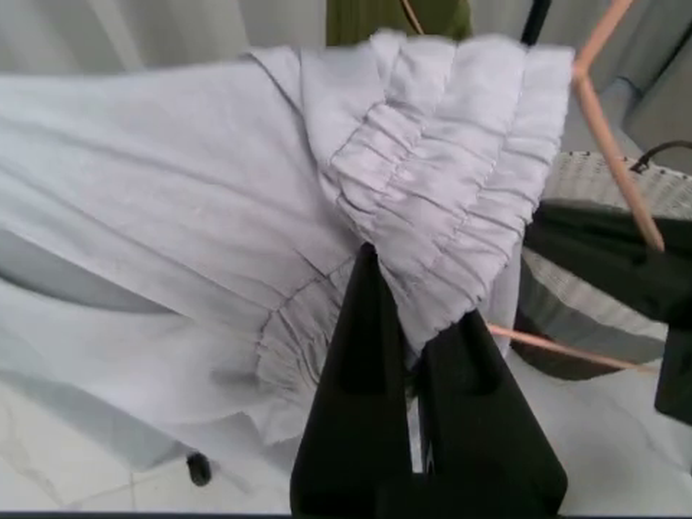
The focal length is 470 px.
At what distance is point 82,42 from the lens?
3.417 feet

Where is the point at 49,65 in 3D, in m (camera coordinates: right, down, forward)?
(-0.671, -0.441, 1.064)

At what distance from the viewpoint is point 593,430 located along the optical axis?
42.83 inches

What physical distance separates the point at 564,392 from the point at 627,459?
0.631ft

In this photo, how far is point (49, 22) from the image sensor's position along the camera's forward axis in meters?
0.985

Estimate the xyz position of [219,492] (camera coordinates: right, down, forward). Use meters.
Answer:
(-0.288, 0.538, 1.072)

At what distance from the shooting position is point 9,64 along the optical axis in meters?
1.054

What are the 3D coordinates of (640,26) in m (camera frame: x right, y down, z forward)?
(1.009, -0.796, 1.546)

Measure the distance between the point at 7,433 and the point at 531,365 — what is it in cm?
130.3

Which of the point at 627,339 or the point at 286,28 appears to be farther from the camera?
the point at 286,28

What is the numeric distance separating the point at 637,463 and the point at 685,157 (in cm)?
96.8

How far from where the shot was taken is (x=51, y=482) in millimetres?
1087

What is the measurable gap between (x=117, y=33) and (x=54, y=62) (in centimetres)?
17.2

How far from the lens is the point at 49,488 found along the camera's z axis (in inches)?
42.53

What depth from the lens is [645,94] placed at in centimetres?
153.9

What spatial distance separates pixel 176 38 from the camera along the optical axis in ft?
3.569

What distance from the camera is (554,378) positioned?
45.85 inches

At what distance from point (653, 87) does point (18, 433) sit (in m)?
2.108

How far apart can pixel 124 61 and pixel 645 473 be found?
1.530 meters
